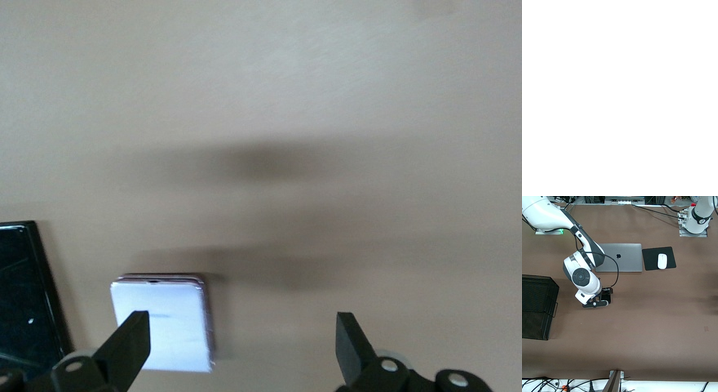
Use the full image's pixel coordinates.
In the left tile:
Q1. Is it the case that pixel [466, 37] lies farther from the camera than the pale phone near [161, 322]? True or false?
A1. False.

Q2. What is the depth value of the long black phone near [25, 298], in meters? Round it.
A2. 0.26

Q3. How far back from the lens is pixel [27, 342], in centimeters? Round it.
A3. 28

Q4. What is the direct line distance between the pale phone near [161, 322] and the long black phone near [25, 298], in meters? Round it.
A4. 0.12

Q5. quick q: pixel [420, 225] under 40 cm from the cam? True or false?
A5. True.

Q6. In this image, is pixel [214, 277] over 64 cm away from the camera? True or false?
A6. False.

